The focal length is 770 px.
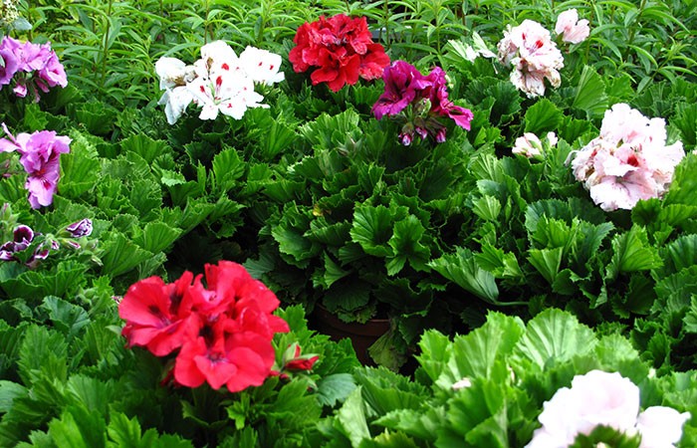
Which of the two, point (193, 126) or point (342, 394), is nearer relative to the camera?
point (342, 394)

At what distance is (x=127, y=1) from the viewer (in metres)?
3.34

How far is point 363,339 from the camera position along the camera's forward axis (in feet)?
7.83

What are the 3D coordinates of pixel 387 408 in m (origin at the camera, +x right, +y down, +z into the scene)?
(0.06, 0.29, 1.22)

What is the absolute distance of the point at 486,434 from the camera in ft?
3.38

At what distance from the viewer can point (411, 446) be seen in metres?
1.11

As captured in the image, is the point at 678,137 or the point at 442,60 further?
the point at 442,60

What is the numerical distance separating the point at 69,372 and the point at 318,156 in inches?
49.2

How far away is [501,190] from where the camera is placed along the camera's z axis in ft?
7.59

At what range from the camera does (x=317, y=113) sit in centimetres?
303

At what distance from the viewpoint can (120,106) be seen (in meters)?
3.18

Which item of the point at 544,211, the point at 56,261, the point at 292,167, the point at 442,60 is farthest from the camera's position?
the point at 442,60

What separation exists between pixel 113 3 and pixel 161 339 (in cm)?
247

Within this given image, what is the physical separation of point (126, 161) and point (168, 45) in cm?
128

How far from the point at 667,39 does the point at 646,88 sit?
0.48 metres

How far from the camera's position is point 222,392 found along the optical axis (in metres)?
1.16

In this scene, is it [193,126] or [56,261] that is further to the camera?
[193,126]

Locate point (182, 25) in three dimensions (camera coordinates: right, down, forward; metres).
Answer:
(-0.75, -0.90, 3.48)

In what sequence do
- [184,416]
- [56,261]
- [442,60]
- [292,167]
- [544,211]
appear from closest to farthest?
[184,416] → [56,261] → [544,211] → [292,167] → [442,60]

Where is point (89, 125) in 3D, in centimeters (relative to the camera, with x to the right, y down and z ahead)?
(-94, -36, 279)

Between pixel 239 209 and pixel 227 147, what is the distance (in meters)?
0.23

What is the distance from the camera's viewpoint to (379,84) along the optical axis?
10.2ft

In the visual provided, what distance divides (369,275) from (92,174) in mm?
856
